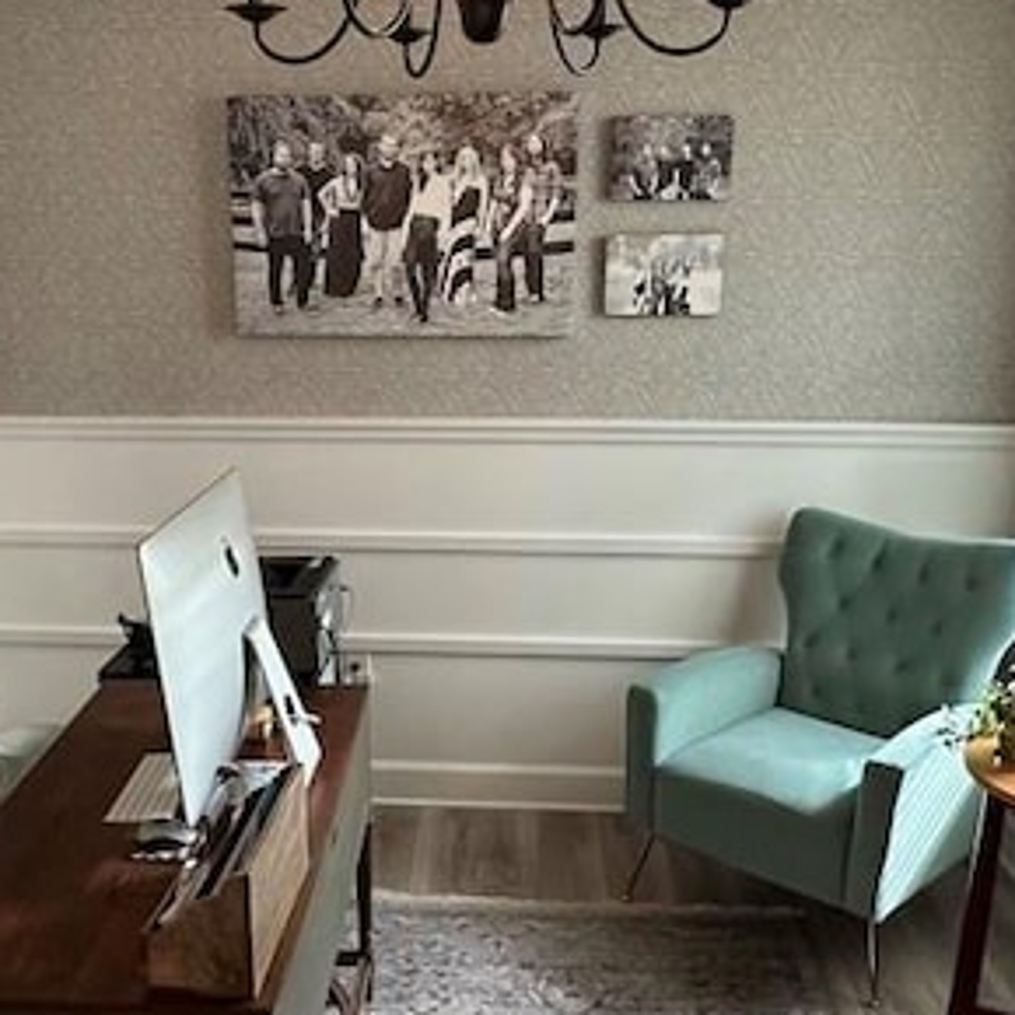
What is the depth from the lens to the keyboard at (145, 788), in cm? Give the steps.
Edges: (110, 806), (178, 806)
Real size across the line of sight ≈ 11.0 cm
Size in pixels = 178 - 110 = 68 px
Focal length ≈ 1290 px
Distance from the camera = focal length * real size / size in pixels = 1290 * 11.0 / 68 = 208.7 cm
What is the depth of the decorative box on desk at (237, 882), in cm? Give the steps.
Edges: (288, 766), (189, 995)
Real size across the line of sight ≈ 29.5 cm
Size in pixels = sqrt((288 - 189)^2 + (995 - 766)^2) = 249 px
Distance from the camera = focal length * real size / size in pixels = 1290 * 29.5 / 249 = 152.8 cm
